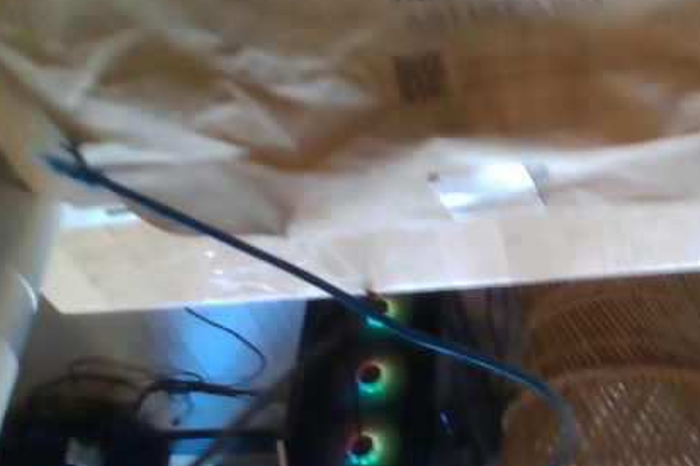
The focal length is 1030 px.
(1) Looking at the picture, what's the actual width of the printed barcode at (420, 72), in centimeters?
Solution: 2.2 cm
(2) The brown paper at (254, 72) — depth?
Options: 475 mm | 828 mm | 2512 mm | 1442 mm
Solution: 475 mm
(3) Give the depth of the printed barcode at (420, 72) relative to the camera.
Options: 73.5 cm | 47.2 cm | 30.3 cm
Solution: 47.2 cm
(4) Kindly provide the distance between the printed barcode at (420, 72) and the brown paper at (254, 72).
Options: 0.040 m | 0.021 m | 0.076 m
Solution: 0.076 m
